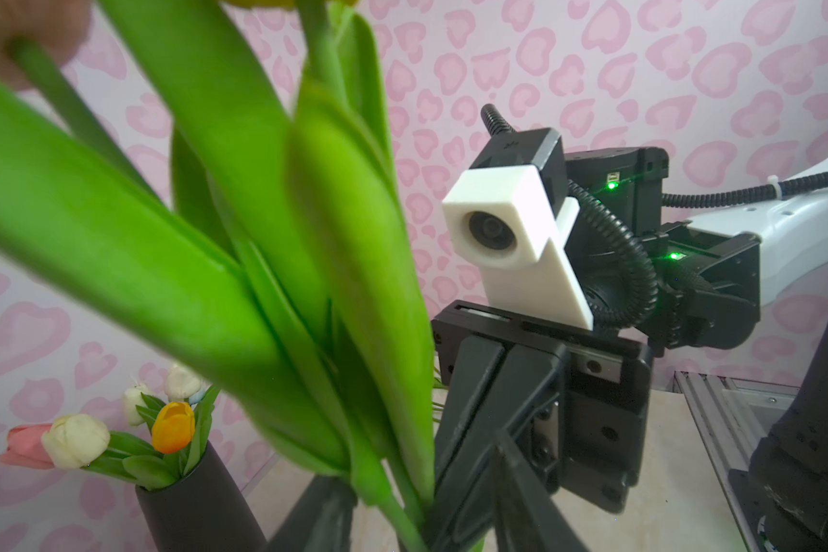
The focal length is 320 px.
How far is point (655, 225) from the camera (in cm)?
20.2
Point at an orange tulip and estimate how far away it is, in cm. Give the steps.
Location: (172, 430)
Edges: (173, 402), (173, 452)
Size in pixels = 452 − 402 = 50 px
Actual size ≈ 4.2 cm
Distance = focal length × actual size ÷ size in pixels = 320 × 4.2 ÷ 50 = 26.9 cm
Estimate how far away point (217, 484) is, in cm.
37.6
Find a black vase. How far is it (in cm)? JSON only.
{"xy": [198, 514], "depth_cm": 35.5}
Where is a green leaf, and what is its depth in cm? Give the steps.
Location: (150, 470)
Edges: (135, 455), (164, 487)
Size in pixels = √((164 − 135)² + (487 − 455)²) = 43 px
Actual size ≈ 4.4 cm
Distance = focal length × actual size ÷ size in pixels = 320 × 4.4 ÷ 43 = 32.7 cm
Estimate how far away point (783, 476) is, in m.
0.346
